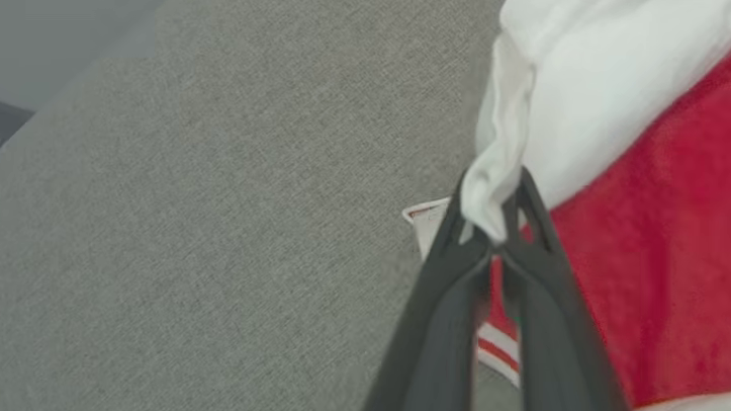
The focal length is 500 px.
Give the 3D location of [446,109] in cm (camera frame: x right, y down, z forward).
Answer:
(3.9, -4.7, 23.5)

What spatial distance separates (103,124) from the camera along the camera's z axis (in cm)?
33.4

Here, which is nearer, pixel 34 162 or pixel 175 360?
pixel 175 360

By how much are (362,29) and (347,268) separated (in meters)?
0.13

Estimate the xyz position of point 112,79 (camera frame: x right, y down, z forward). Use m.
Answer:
(-0.159, -0.082, 0.347)

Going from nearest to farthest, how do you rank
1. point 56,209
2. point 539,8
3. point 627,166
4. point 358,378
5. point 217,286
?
point 539,8 < point 627,166 < point 358,378 < point 217,286 < point 56,209

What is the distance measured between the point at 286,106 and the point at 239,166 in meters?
0.04

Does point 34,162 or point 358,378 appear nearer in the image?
point 358,378

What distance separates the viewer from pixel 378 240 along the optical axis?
0.24m

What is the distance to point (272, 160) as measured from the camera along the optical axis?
0.27m

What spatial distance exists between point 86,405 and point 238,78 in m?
0.18

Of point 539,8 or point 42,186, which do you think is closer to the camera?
point 539,8

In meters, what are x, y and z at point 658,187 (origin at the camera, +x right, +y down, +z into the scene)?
(0.123, -0.006, 0.188)

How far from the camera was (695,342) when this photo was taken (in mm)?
176

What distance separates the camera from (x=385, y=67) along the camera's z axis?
0.25 metres

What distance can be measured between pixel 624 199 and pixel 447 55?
0.366 feet

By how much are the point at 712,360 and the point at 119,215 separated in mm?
301

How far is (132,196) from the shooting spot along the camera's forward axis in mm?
305

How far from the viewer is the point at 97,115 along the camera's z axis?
0.34 meters

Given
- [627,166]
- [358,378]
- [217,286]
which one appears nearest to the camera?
[627,166]

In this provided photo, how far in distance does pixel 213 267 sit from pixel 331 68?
117mm

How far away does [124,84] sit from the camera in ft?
1.11

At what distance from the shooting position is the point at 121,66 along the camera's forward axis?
0.35 meters
